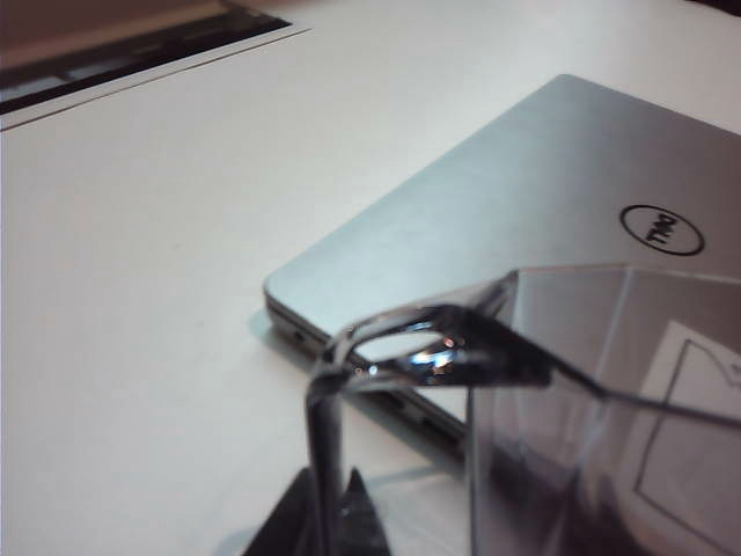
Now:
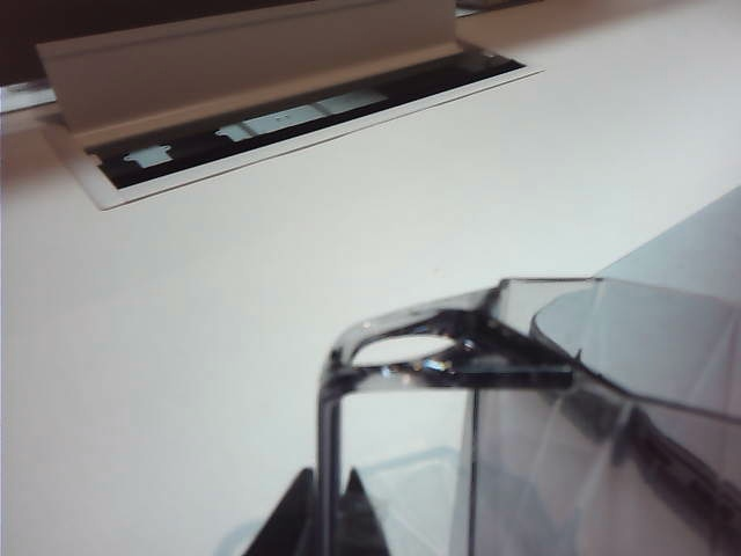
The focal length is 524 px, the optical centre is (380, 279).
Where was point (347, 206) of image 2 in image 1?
[77, 183]
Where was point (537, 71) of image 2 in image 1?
[305, 29]
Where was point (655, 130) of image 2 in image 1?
[417, 80]
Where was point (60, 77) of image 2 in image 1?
out of view
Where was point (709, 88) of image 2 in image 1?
[468, 39]
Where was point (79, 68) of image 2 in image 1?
out of view
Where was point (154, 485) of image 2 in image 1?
out of view
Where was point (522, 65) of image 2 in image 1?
[288, 23]
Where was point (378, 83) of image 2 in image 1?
[126, 47]
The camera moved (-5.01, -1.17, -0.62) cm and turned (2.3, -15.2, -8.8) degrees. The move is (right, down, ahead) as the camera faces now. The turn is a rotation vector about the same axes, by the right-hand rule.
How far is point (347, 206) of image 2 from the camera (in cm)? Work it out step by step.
In image 1: (77, 183)
Lens distortion: small
With the camera's turn undone = (77, 183) rotated by (-2.3, 15.2, 8.8) degrees = (256, 183)
Parallax in x = 256 - 347 = -91 px
Pixels from centre = 256 - 380 = -124 px
Depth = (focal length * move right - pixels from centre * move ahead) / parallax = (524 * (-5.01) - (-124) * (-0.62)) / (-91) = (-2625.24 - 76.88) / (-91) = -2702.12 / (-91) = 29.7 cm
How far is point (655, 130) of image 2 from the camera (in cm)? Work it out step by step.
In image 1: (417, 80)
Lens distortion: small
With the camera's turn undone = (417, 80) rotated by (-2.3, 15.2, 8.8) degrees = (592, 111)
Parallax in x = 592 - 655 = -63 px
Pixels from centre = 592 - 380 = 212 px
Depth = (focal length * move right - pixels from centre * move ahead) / parallax = (524 * (-5.01) - 212 * (-0.62)) / (-63) = (-2625.24 - (-131.44)) / (-63) = -2493.8 / (-63) = 39.6 cm
